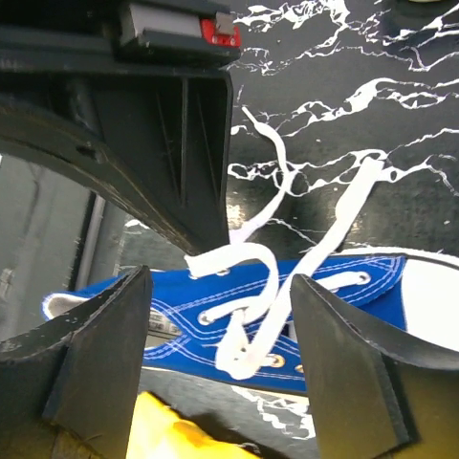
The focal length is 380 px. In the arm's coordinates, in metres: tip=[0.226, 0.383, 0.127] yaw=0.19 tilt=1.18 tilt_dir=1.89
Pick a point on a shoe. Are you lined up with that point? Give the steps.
Shoe: at (224, 313)
Going straight down, the gripper lands at: (249, 297)
Offset right in the picture ≈ -0.013 m
Offset up in the picture ≈ -0.009 m
Picture right, in the arm's axes = (cos(yaw), sin(yaw)) = (cos(0.19), sin(0.19)) = (0.982, 0.189)
Picture up, in the arm's axes = (-sin(yaw), cos(yaw)) = (-0.189, 0.982)
Move = offset right × picture right + offset up × picture up = -0.013 × (0.982, 0.189) + (-0.009) × (-0.189, 0.982) = (-0.011, -0.011) m
Target = tip + move = (0.226, 0.383) + (-0.011, -0.011) = (0.215, 0.372) m
Distance to move = √((-0.011)² + (-0.011)²) = 0.016 m
Lined up (within 0.02 m)? 0.016 < 0.02, so yes
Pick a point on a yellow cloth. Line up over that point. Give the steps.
Yellow cloth: at (185, 439)
Going straight down, the gripper lands at: (249, 297)
Offset right in the picture ≈ -0.047 m
Offset up in the picture ≈ -0.076 m
Picture right, in the arm's axes = (cos(yaw), sin(yaw)) = (cos(0.19), sin(0.19)) = (0.982, 0.189)
Picture up, in the arm's axes = (-sin(yaw), cos(yaw)) = (-0.189, 0.982)
Move = offset right × picture right + offset up × picture up = -0.047 × (0.982, 0.189) + (-0.076) × (-0.189, 0.982) = (-0.032, -0.084) m
Target = tip + move = (0.226, 0.383) + (-0.032, -0.084) = (0.194, 0.299) m
Distance to move = √((-0.032)² + (-0.084)²) = 0.090 m
Already lined up (within 0.02 m)? 0.090 ≥ 0.02, so no
